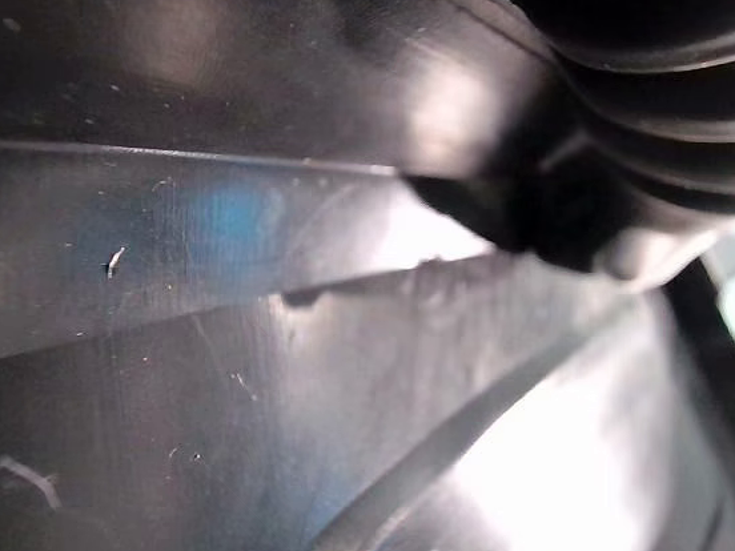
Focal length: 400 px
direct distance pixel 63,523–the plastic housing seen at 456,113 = 3 inches
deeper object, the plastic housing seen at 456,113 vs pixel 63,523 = the plastic housing seen at 456,113
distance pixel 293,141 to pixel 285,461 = 2 inches
